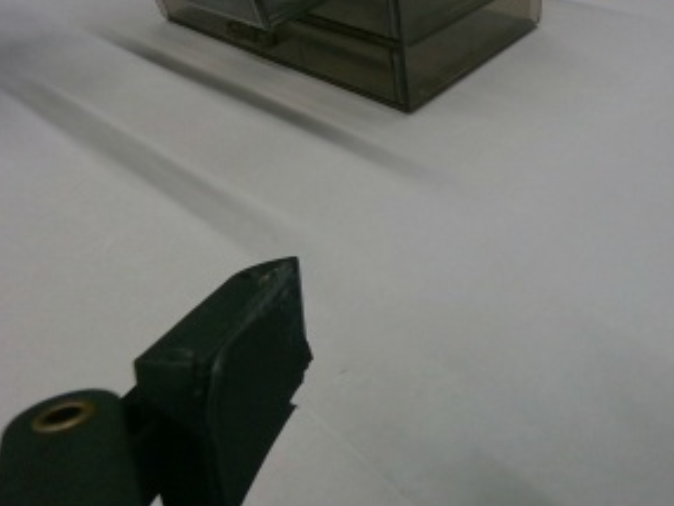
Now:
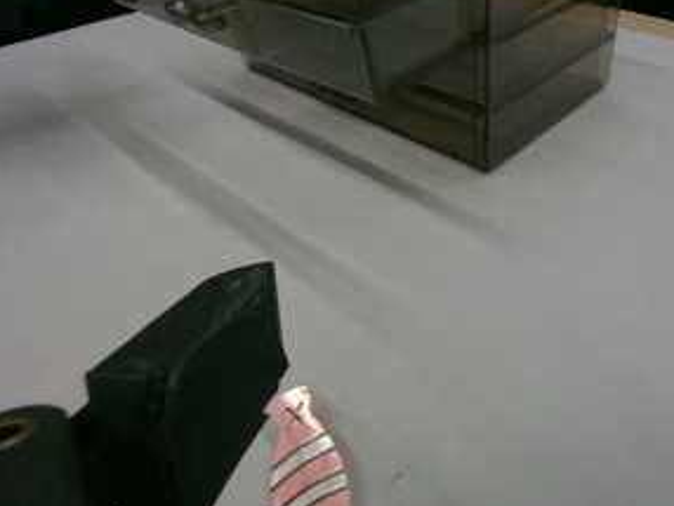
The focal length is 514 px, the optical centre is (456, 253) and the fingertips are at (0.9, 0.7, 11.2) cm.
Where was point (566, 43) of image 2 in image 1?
out of view
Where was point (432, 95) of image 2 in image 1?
[348, 32]
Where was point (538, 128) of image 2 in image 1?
[465, 67]
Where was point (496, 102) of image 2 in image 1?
[411, 35]
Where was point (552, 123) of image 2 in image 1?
[481, 63]
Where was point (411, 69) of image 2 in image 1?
out of view
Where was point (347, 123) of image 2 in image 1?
[268, 70]
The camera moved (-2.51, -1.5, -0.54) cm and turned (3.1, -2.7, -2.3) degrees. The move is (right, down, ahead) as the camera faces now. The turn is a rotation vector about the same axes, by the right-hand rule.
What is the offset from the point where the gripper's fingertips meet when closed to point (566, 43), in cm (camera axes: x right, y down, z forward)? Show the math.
Match in image 1: out of view, so can't triangulate
Depth by eye ~ 27.6 cm
Right of the camera = (x - centre x) * depth / focal length = (566 - 456) * 27.6 / 514 = 5.9 cm
Down from the camera = (y - centre y) * depth / focal length = (43 - 253) * 27.6 / 514 = -11.3 cm
From the fingertips = (right, down, depth) - fingertips = (5.9, -11.3, 27.6) - (0.9, 0.7, 11.2) = (5.0, -12.0, 16.4) cm
Between the fingers? no
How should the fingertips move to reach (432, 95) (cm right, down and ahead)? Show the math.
Match in image 1: (348, 32)
Lens distortion: small
Corrected for the turn = (348, 32) rotated by (-3.1, 2.7, 2.3) degrees = (383, 62)
Parallax in x = 383 - 432 = -49 px
Pixels from centre = 383 - 456 = -73 px
Depth = (focal length * move right - pixels from centre * move ahead) / parallax = (514 * (-2.51) - (-73) * (-0.54)) / (-49) = (-1290.14 - 39.42) / (-49) = -1329.56 / (-49) = 27.1 cm
Right of the camera = (x - centre x) * depth / focal length = (432 - 456) * 27.1 / 514 = -1.3 cm
Down from the camera = (y - centre y) * depth / focal length = (95 - 253) * 27.1 / 514 = -8.3 cm
From the fingertips = (right, down, depth) - fingertips = (-1.3, -8.3, 27.1) - (0.9, 0.7, 11.2) = (-2.2, -9.0, 15.9) cm
Between the fingers? no
